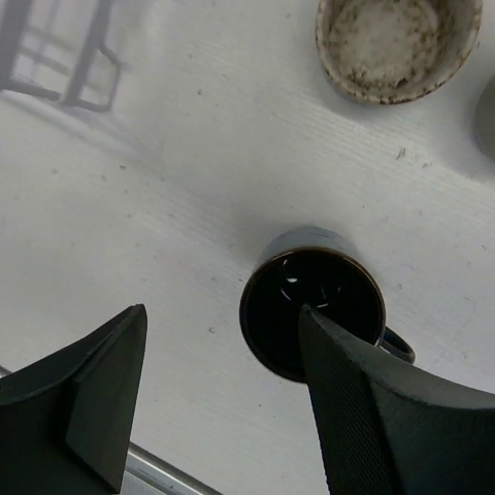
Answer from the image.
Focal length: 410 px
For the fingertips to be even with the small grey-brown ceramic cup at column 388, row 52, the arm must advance 14 cm.
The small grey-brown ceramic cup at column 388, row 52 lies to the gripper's right.
